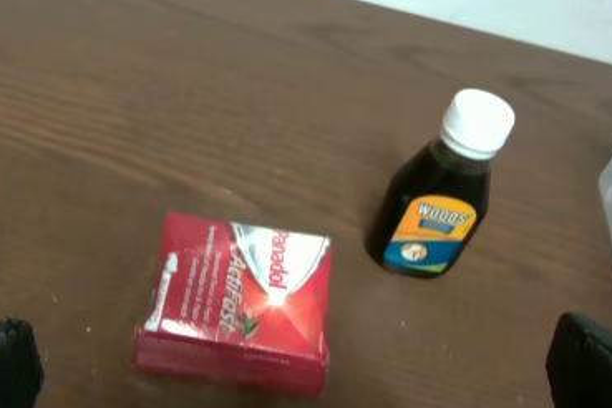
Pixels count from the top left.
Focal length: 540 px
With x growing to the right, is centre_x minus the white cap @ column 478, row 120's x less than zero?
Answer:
yes
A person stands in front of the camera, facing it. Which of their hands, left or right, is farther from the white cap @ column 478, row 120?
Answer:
right
